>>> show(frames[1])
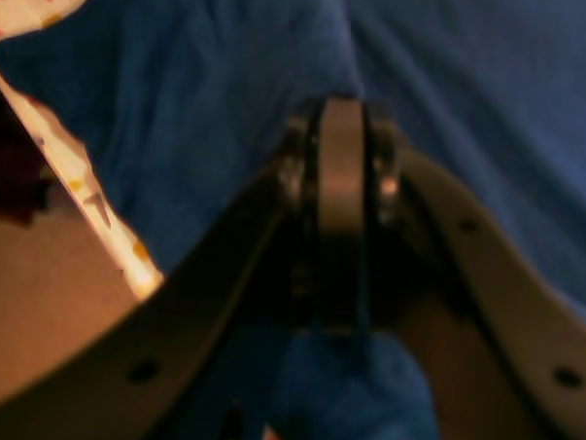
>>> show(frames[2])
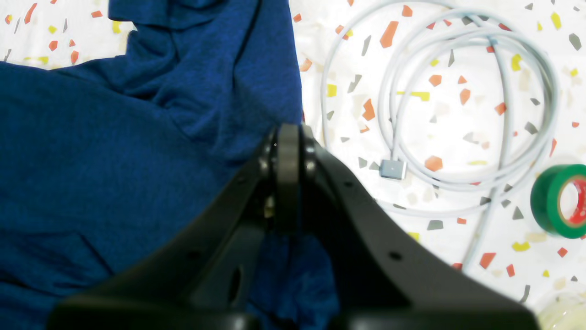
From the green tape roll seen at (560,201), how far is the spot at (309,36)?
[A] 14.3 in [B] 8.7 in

[B] 8.7 in

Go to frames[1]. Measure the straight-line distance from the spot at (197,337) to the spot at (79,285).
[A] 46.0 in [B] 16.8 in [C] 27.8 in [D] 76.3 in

[A] 46.0 in

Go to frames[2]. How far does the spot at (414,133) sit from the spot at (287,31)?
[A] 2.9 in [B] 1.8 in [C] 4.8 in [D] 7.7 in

[C] 4.8 in

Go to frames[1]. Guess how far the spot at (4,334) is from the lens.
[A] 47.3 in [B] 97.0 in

[A] 47.3 in

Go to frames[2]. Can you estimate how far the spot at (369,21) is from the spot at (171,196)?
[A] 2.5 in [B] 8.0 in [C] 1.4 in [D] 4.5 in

[B] 8.0 in

